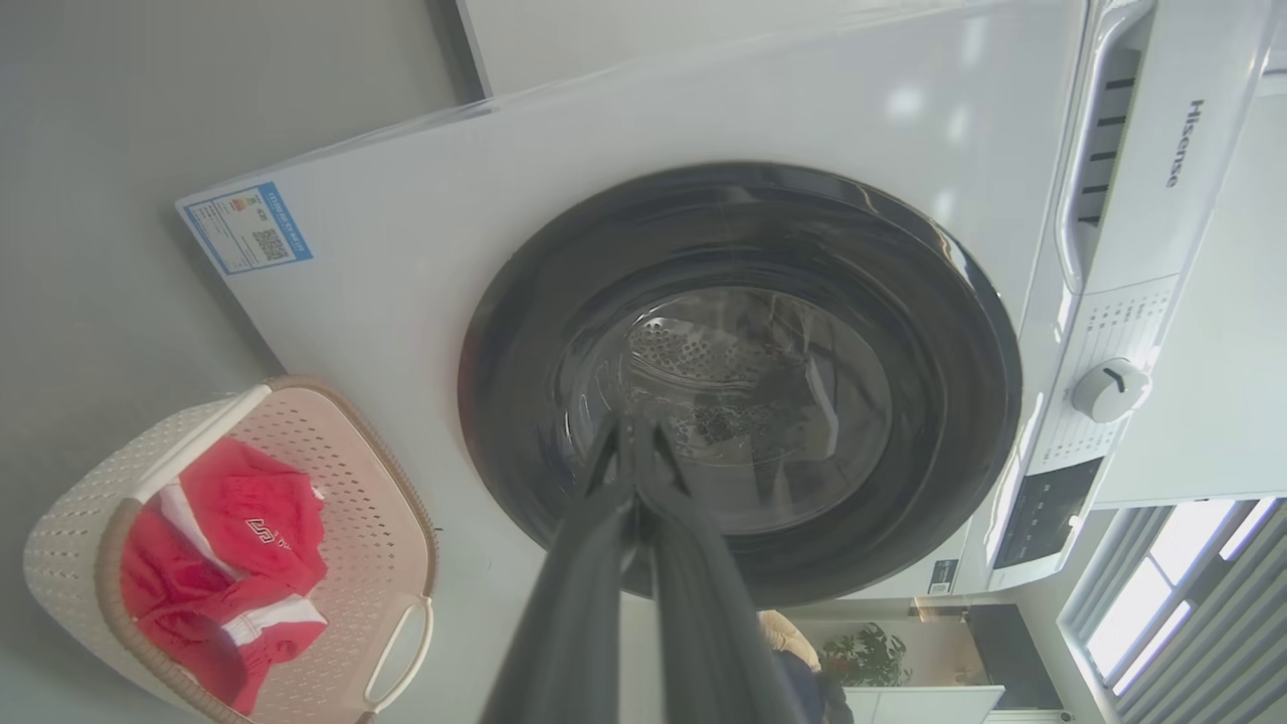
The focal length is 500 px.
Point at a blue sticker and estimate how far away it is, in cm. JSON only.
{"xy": [243, 224], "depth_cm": 43.1}
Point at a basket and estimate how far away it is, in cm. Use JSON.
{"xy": [288, 418], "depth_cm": 45.8}
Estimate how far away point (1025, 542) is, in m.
0.536
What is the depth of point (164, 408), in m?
0.431
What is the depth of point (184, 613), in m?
0.358
